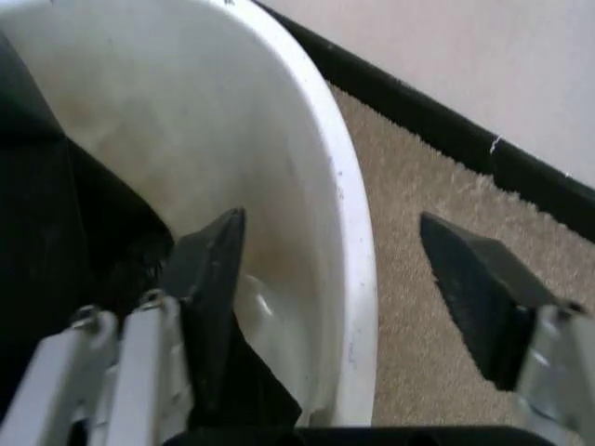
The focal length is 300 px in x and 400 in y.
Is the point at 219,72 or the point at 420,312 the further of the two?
the point at 420,312

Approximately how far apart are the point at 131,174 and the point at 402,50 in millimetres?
305

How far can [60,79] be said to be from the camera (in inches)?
7.07

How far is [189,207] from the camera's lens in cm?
24.9

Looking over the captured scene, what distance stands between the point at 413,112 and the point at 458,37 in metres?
0.093

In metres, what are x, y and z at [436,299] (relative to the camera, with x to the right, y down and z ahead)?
(0.165, 0.066, 0.351)

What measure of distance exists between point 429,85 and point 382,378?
0.261 meters

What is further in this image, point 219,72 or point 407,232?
point 407,232

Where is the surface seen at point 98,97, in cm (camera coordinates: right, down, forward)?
(-12.7, -6.1, 19.1)

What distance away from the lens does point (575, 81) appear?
0.269 metres

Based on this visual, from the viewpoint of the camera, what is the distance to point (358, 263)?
0.313 ft

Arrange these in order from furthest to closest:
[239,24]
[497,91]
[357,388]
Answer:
[497,91] > [239,24] > [357,388]

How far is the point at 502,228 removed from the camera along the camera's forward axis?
0.364 meters

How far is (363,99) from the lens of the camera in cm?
42.6

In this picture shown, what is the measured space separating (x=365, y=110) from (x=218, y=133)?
11.21 inches

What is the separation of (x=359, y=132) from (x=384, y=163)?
0.162 ft

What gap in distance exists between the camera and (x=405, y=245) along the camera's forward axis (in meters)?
0.373

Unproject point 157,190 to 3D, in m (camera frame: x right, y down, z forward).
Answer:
(-0.108, -0.020, 0.236)

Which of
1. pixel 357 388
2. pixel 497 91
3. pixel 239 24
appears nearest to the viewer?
pixel 357 388

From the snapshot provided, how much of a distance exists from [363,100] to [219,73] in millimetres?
301

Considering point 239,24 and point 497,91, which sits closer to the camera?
point 239,24

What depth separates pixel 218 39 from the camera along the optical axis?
15.6cm

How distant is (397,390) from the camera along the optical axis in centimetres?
32.8
